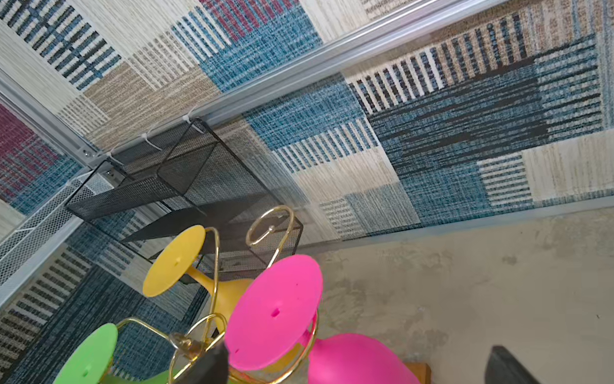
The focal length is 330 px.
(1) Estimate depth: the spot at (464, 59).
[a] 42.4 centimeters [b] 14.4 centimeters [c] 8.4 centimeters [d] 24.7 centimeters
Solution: a
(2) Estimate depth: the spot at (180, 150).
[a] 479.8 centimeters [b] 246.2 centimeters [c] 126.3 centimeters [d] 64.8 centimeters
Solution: d
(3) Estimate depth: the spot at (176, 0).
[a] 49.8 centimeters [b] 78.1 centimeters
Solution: a
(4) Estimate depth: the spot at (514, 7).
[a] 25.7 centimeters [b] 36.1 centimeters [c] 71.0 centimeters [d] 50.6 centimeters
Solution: b
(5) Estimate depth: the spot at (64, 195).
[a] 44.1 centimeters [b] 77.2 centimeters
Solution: b
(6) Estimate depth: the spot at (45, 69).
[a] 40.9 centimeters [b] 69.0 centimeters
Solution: b
